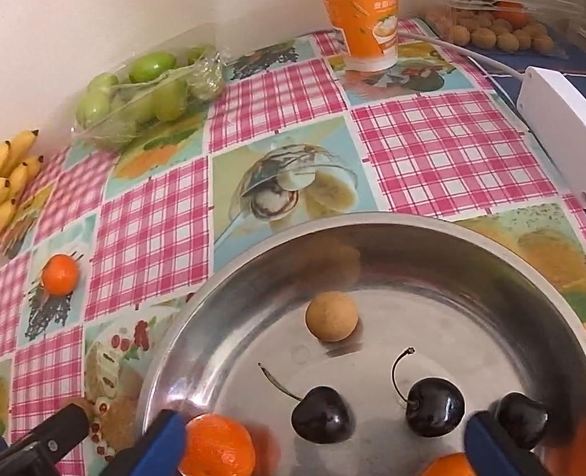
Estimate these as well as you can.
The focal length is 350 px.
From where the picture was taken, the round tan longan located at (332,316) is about 17 cm away.
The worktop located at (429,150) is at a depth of 23 cm.
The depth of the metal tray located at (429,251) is 17 cm.
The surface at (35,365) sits 24 cm from the camera.
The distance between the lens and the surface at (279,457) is 15 cm.
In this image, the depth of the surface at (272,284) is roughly 19 cm.
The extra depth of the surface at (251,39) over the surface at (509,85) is 14 cm.
